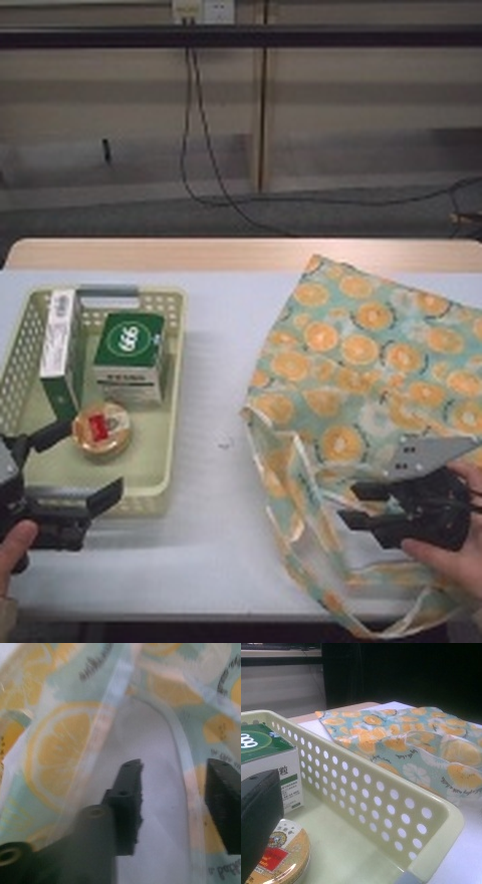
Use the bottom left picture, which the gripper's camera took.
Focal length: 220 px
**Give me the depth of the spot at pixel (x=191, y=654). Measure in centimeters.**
15.6 centimeters

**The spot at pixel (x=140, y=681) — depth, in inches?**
6.6 inches

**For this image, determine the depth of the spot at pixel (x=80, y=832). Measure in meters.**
0.067 meters

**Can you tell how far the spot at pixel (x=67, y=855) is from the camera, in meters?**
0.060 meters

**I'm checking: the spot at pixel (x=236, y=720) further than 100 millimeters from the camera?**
Yes

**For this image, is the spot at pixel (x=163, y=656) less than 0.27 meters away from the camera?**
Yes

